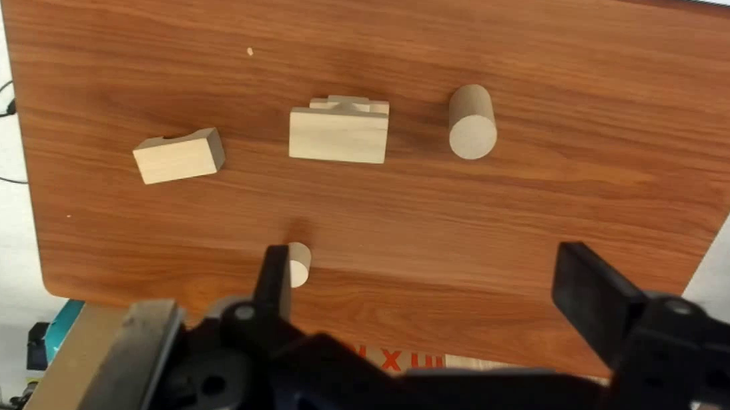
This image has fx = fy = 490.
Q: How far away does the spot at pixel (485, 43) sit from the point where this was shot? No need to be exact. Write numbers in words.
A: thirty-six centimetres
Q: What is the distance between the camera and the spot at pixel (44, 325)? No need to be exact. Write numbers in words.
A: one hundred sixty-three centimetres
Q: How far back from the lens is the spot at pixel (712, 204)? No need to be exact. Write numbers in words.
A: forty-two centimetres
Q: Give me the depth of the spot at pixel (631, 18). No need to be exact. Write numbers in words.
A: thirty-five centimetres
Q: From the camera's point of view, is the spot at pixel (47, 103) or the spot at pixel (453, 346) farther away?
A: the spot at pixel (453, 346)
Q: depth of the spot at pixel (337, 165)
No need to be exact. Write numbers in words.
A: forty-one centimetres
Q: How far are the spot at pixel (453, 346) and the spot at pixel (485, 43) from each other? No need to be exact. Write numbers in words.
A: thirty centimetres
